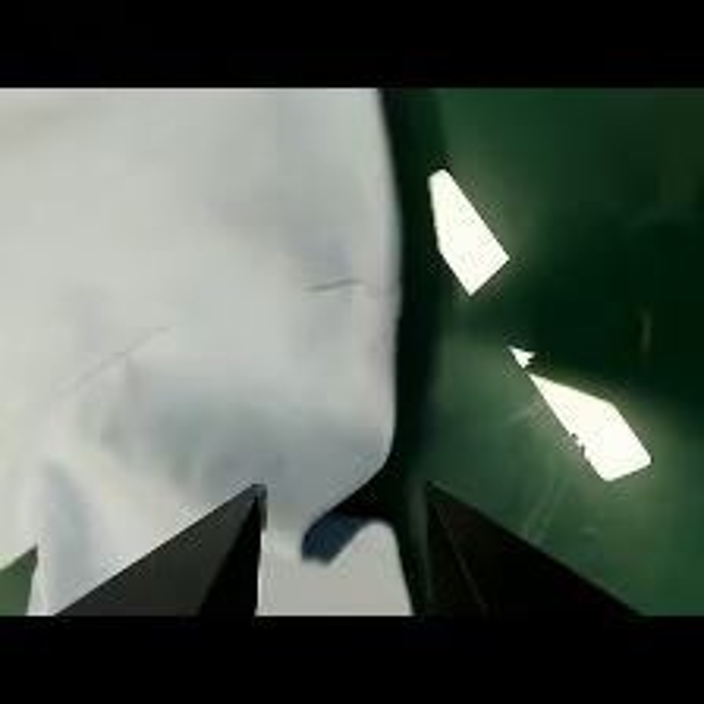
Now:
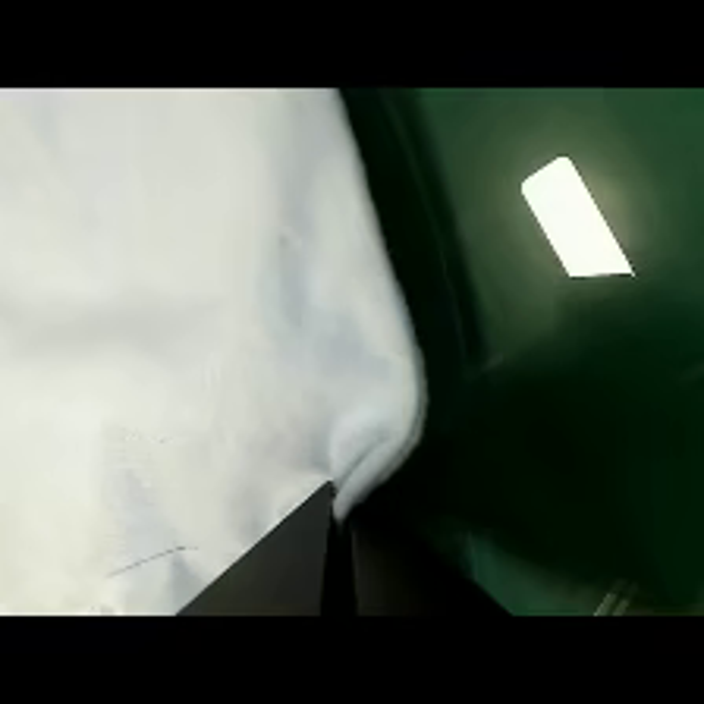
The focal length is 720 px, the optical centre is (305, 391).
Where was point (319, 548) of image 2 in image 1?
on the gripper
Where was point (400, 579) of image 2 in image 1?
on the gripper
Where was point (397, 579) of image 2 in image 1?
on the gripper
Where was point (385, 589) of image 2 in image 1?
on the gripper
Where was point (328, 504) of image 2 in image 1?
on the gripper
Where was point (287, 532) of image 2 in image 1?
on the gripper
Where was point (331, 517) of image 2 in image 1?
on the gripper
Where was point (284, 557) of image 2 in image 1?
on the gripper
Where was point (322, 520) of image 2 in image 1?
on the gripper
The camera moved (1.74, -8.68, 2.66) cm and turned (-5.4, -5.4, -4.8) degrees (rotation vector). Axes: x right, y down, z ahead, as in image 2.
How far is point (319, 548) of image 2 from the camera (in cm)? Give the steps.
In image 1: it moves with the camera, so can't triangulate
Depth ~ 13.0 cm
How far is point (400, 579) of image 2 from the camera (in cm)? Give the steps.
In image 1: it moves with the camera, so can't triangulate
Depth ~ 11.6 cm
